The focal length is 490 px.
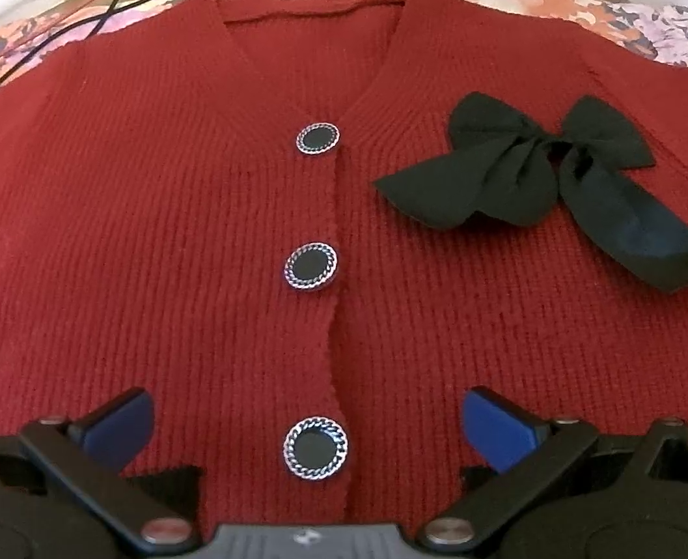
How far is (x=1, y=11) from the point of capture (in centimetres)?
33.3

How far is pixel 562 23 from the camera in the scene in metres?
0.29

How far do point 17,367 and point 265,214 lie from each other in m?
0.13

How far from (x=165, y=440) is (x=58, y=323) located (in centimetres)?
7.1

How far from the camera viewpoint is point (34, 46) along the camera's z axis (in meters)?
0.30

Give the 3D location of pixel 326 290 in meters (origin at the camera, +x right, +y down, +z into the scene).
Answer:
(-0.007, 0.004, 0.184)

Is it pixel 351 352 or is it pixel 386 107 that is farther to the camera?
pixel 386 107

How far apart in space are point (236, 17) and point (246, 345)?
0.24 m

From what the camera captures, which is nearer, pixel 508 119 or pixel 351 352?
pixel 351 352

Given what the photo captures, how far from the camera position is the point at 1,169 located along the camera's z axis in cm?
22.2

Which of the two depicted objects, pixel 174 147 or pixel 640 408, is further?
pixel 174 147

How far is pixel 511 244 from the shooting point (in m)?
0.20

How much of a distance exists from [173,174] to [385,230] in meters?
0.10

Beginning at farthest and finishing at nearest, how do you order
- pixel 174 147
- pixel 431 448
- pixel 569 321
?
pixel 174 147 → pixel 569 321 → pixel 431 448

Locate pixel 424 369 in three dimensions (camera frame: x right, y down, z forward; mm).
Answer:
(29, 32, 169)

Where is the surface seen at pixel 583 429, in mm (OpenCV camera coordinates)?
(50, 31, 88)

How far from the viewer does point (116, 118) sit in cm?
24.1

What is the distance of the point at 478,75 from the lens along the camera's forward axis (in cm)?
25.4

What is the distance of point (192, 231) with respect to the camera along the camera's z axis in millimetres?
199

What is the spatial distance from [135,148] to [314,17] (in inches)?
5.98

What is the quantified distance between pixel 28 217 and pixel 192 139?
9.4 cm

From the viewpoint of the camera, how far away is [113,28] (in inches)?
11.97

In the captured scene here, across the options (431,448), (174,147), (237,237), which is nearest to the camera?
(431,448)
